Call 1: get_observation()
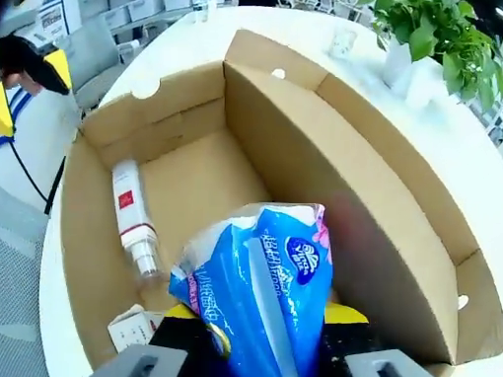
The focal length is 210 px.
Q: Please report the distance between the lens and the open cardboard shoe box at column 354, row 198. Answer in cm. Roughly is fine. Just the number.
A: 10
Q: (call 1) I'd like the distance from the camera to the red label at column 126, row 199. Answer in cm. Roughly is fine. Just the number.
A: 16
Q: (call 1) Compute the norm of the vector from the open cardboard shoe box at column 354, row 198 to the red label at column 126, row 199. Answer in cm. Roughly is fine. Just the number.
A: 17
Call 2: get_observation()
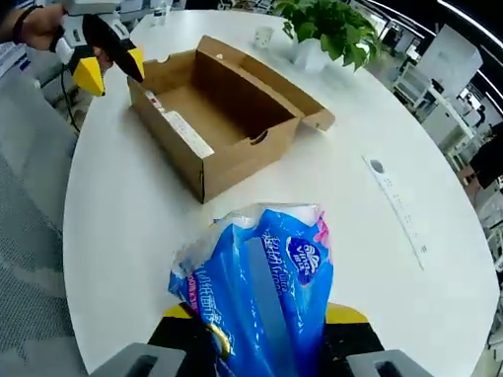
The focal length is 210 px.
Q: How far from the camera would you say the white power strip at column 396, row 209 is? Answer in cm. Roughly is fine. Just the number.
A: 35
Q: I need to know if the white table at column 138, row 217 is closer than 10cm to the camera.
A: no
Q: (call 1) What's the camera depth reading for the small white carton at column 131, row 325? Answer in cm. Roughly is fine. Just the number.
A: 8
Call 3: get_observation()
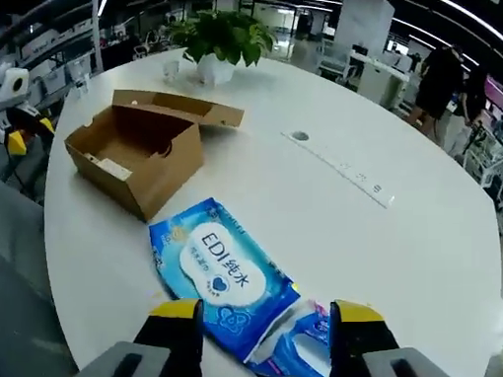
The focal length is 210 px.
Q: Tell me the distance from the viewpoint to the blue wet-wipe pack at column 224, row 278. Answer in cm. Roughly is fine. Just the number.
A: 21
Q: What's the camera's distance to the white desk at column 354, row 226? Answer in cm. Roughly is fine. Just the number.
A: 31
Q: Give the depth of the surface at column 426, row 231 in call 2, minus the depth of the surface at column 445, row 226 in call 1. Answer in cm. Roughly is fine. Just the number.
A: 19
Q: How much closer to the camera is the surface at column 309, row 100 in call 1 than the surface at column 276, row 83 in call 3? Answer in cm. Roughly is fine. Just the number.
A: 56
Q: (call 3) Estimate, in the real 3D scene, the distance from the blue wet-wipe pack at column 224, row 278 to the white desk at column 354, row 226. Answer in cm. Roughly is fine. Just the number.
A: 23
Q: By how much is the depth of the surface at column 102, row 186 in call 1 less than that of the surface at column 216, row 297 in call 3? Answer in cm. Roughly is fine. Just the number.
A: 3
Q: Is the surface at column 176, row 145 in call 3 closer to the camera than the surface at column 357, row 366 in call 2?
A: no
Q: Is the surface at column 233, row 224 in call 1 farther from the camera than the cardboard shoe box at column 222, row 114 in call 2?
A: no
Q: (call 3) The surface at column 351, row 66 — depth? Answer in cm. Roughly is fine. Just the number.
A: 253
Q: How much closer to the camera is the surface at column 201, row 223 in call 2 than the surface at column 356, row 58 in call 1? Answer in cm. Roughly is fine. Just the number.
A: 19
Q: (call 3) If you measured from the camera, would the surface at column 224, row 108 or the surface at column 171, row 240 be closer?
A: surface at column 171, row 240
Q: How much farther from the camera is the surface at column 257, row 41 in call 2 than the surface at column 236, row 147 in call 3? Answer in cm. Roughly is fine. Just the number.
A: 22
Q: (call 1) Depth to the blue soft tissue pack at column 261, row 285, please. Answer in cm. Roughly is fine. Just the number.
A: 7
